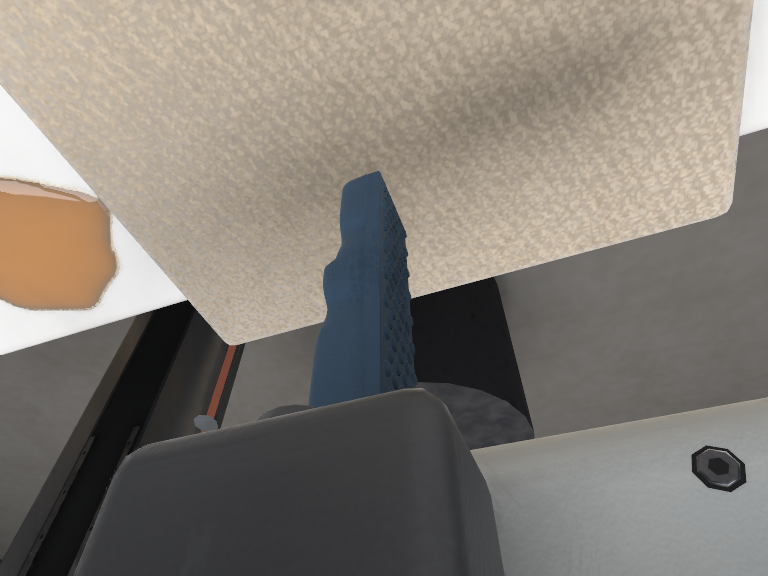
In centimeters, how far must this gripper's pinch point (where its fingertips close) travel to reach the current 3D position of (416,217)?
7.4

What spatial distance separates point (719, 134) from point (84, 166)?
253mm

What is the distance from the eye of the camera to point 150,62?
168 mm

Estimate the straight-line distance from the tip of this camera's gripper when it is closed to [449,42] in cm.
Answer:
6.8

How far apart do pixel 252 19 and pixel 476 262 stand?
0.134 metres

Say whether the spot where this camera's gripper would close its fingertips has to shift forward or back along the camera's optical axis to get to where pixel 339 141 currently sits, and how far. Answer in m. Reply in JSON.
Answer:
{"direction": "forward", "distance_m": 0.051}

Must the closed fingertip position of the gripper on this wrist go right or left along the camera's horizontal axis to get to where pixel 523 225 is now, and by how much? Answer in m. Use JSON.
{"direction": "right", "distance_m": 0.059}

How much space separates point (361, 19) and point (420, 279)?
0.115m

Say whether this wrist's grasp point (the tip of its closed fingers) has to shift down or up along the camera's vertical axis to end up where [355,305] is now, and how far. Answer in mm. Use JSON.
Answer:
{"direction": "down", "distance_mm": 29}

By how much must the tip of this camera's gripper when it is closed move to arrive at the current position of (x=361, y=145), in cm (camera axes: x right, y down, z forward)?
(-1.2, -3.1, 5.2)

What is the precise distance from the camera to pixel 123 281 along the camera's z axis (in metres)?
0.254

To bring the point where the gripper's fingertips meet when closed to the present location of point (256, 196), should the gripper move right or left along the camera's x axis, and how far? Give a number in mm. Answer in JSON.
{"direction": "left", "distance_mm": 58}

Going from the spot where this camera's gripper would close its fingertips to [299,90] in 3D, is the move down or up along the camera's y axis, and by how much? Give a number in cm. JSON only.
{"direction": "up", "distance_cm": 4.7}

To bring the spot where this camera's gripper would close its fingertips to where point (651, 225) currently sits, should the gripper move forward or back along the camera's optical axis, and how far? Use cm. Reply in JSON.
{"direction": "forward", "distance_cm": 7.4}

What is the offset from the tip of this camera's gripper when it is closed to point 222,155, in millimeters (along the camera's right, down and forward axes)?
(-68, -28, 56)

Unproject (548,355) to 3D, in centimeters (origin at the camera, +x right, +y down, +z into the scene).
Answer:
(54.0, 22.2, 155.2)

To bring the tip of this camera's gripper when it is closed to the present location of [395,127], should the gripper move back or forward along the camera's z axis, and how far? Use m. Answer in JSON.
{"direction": "forward", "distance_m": 0.047}

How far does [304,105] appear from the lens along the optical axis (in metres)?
0.177

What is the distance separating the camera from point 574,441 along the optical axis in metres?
0.052

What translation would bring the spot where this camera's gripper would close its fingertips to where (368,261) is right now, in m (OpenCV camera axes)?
(-0.007, 0.019, -0.033)
